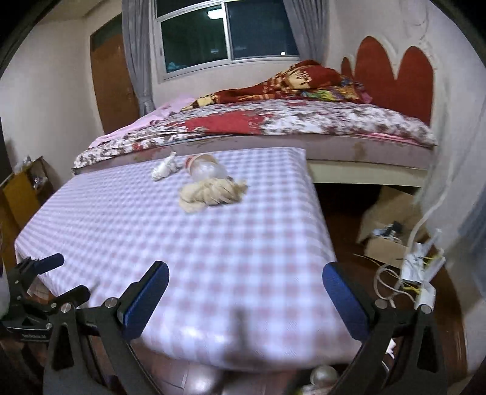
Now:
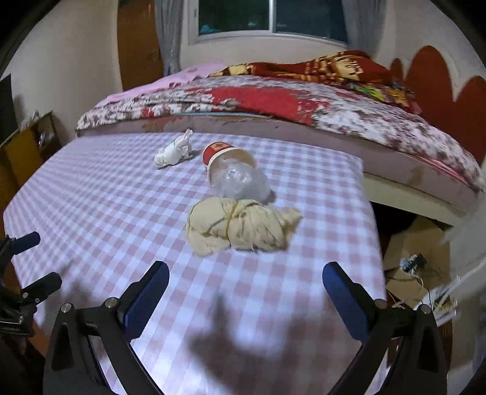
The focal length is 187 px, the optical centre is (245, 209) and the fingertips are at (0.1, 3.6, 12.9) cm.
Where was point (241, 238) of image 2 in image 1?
[210, 196]
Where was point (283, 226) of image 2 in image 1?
[233, 186]
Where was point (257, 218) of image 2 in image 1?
[217, 183]
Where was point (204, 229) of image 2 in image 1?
[189, 198]
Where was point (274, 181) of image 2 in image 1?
[232, 172]
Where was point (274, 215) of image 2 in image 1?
[227, 181]
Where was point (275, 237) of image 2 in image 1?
[229, 191]
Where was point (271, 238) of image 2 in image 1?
[227, 193]
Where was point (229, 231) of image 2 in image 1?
[204, 195]
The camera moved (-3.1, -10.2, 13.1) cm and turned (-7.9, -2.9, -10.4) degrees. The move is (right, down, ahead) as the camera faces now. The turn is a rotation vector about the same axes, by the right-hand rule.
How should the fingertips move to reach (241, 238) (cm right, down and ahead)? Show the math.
Match in image 1: (210, 196)
Lens distortion: small
Without the rotation = (210, 196) rotated by (7.9, 2.9, 10.4) degrees = (224, 165)
Shift in y = 165 - 238 = -73 px
Pixels from centre = 165 - 209 = -44 px
Depth = (focal length × move down - pixels from centre × move ahead) / shift = (187 × (-10.2) - (-44) × 13.1) / (-73) = (-1907.4 - (-576.4)) / (-73) = -1331 / (-73) = 18.2 cm
Right of the camera = (x - centre x) × depth / focal length = (241 - 245) × 18.2 / 187 = -0.4 cm
Down from the camera = (y - centre y) × depth / focal length = (238 - 209) × 18.2 / 187 = 2.8 cm
Offset = (right, down, depth) - fingertips = (-0.4, 2.8, 18.2) - (0.1, 3.6, 12.9) = (-0.5, -0.8, 5.3) cm
Between the fingers? no
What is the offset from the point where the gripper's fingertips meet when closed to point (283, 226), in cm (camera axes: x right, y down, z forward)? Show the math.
Match in image 1: (233, 186)
Lens distortion: small
Without the rotation = (233, 186) rotated by (7.9, 2.9, 10.4) degrees = (249, 158)
Shift in y = 158 - 226 = -68 px
Pixels from centre = 158 - 209 = -51 px
Depth = (focal length × move down - pixels from centre × move ahead) / shift = (187 × (-10.2) - (-51) × 13.1) / (-68) = (-1907.4 - (-668.1)) / (-68) = -1239.3 / (-68) = 18.2 cm
Right of the camera = (x - centre x) × depth / focal length = (283 - 245) × 18.2 / 187 = 3.7 cm
Down from the camera = (y - centre y) × depth / focal length = (226 - 209) × 18.2 / 187 = 1.7 cm
Offset = (right, down, depth) - fingertips = (3.7, 1.7, 18.2) - (0.1, 3.6, 12.9) = (3.6, -1.9, 5.3) cm
Between the fingers? no
